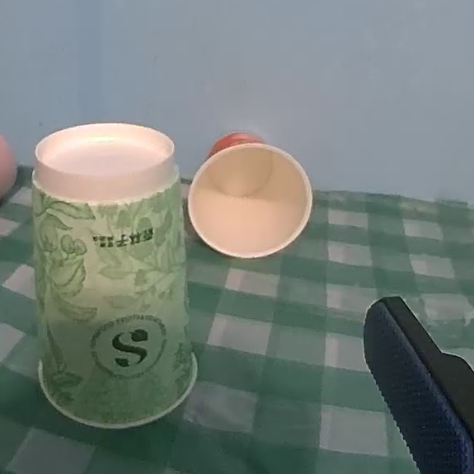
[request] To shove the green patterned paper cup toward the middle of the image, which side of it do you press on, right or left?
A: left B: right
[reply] A
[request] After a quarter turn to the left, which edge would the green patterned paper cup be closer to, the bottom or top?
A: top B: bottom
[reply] B
